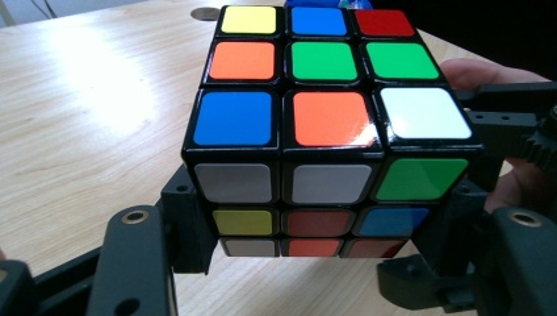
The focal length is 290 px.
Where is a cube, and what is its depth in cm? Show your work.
Position in the image: (322, 125)
Edges: (187, 130), (475, 133)
Size in pixels = sqrt((475 - 187)^2 + (133 - 130)^2) = 288 px
Actual size: about 6.4 cm
Depth = focal length * actual size / size in pixels = 290 * 6.4 / 288 = 6.4 cm
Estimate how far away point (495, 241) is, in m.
0.062
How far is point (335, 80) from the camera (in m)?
0.072
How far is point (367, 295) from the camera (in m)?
0.171
